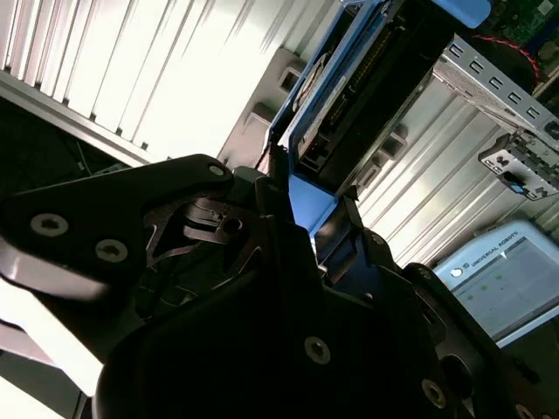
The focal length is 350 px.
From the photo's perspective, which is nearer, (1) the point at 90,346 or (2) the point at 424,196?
(1) the point at 90,346

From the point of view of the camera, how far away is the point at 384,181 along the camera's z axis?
512 millimetres

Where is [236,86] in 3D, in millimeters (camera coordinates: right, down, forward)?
(-55, -160, 455)

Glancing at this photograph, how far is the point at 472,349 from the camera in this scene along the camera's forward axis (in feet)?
0.318

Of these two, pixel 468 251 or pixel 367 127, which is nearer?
pixel 367 127

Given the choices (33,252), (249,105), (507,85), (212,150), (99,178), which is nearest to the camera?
(33,252)

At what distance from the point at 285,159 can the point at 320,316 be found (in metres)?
0.083

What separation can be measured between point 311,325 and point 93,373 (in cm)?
4.2

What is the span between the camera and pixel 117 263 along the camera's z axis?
0.219ft

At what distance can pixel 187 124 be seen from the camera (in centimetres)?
48.4

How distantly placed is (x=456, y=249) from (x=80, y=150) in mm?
1399

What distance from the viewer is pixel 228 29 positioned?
421 millimetres

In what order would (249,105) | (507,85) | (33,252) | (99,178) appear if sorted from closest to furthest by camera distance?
(33,252), (99,178), (507,85), (249,105)

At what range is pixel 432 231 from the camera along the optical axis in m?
0.552

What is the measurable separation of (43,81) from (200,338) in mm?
536

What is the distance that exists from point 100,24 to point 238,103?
0.631ft

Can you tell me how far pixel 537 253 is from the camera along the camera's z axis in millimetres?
527

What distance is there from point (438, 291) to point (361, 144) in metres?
0.060

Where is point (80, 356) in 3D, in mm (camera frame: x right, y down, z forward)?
(-36, 27, 63)

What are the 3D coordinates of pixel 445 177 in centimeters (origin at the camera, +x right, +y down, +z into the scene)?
(24.6, -4.4, 50.5)

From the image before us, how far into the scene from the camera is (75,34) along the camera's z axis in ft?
1.415

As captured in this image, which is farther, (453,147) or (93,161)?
(93,161)

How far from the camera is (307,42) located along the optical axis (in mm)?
424
